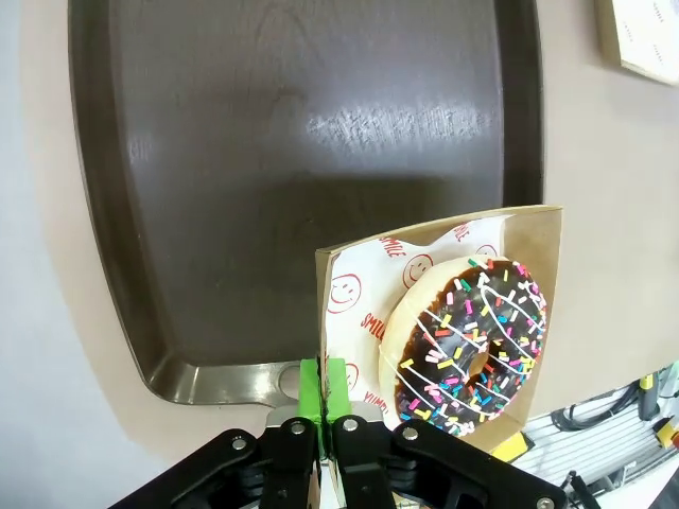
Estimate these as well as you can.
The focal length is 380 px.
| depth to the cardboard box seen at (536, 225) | 17.7 cm |
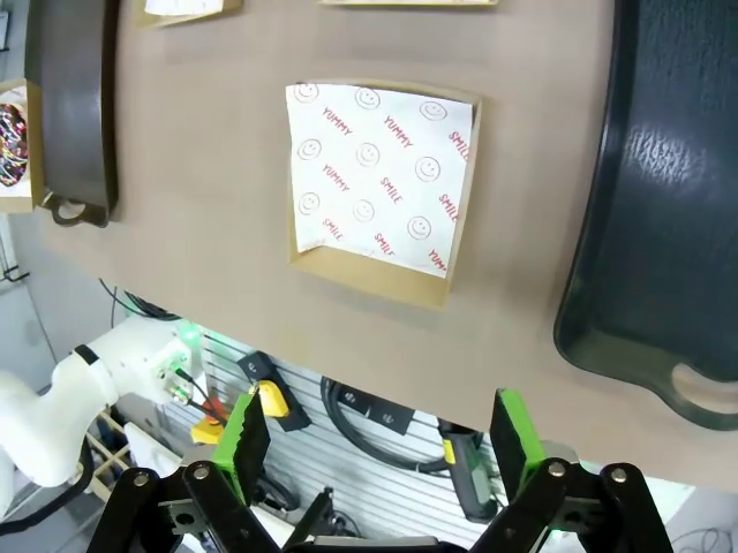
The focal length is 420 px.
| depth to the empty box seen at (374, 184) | 29.6 cm |
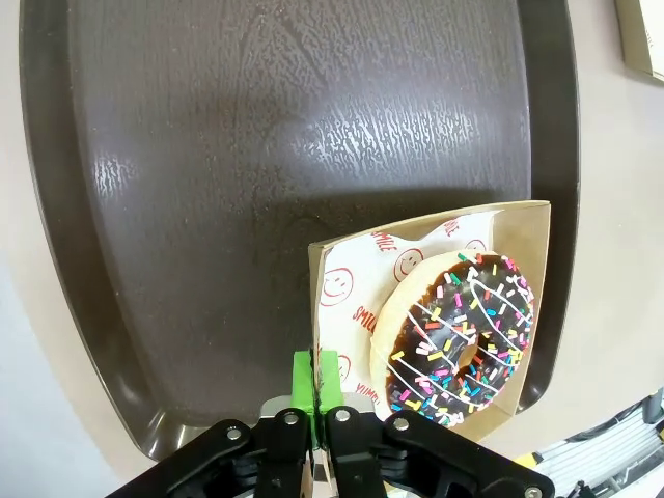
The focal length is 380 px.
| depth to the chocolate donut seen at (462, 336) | 16.2 cm |
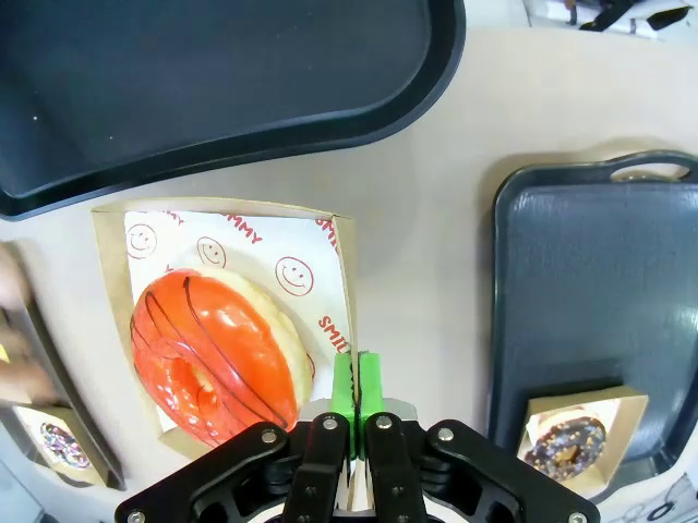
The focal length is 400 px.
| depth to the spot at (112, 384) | 39.1 cm |
